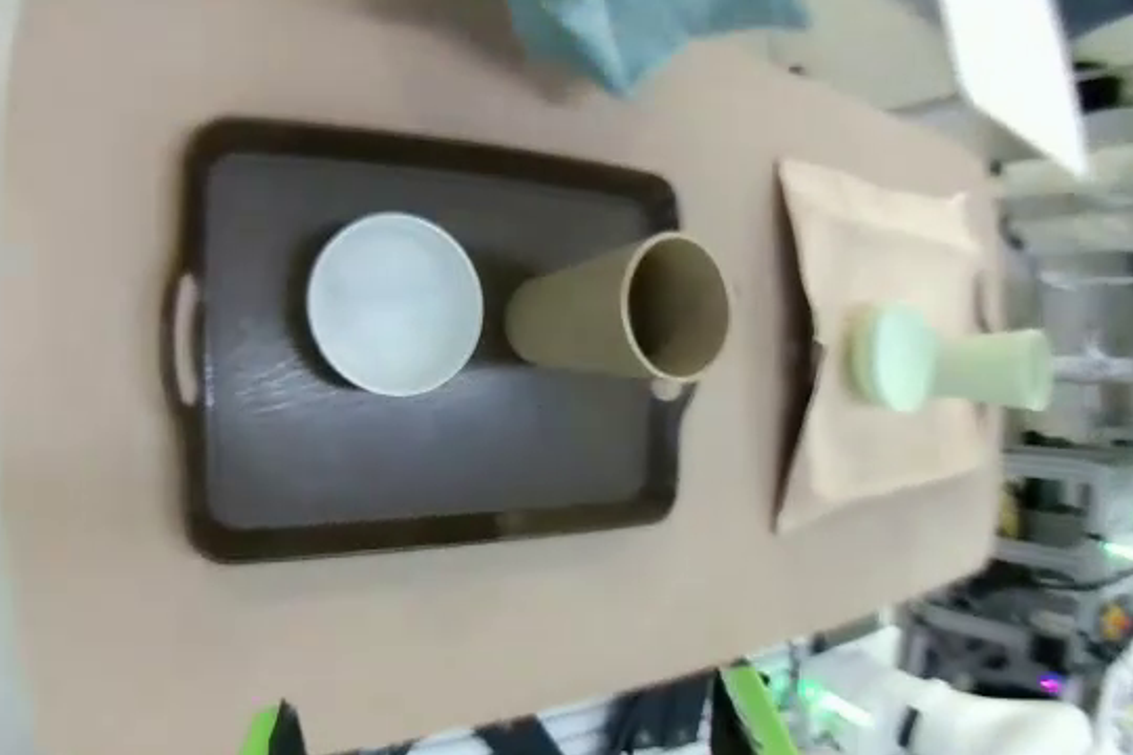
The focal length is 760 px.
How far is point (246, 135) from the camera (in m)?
0.48
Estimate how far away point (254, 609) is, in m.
0.51
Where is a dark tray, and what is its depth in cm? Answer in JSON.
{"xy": [240, 435], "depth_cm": 49.7}
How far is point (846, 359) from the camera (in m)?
0.78
